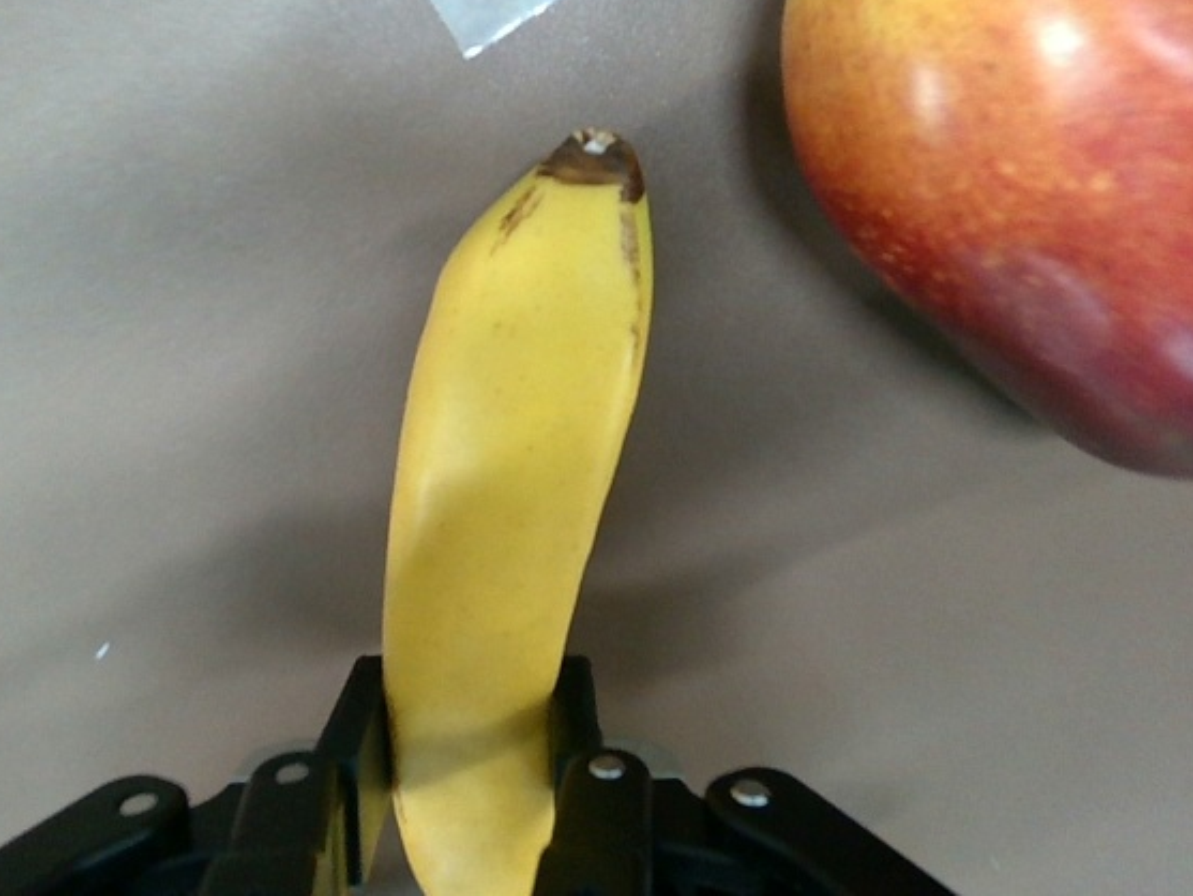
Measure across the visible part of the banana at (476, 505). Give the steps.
True size ≈ 3.2 cm
Edge pixels: (395, 489), (597, 529)
Apparent size = sqrt((597 - 395)^2 + (529 - 489)^2) = 206 px
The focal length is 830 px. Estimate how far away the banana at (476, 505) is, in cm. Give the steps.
Depth = focal length * true size / apparent size = 830 * 3.2 / 206 = 12.9 cm
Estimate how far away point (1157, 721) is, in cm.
20.8
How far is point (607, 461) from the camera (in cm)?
12.6
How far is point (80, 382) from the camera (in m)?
0.158
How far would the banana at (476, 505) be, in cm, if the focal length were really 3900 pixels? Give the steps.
Depth = focal length * true size / apparent size = 3900 * 3.2 / 206 = 60.6 cm
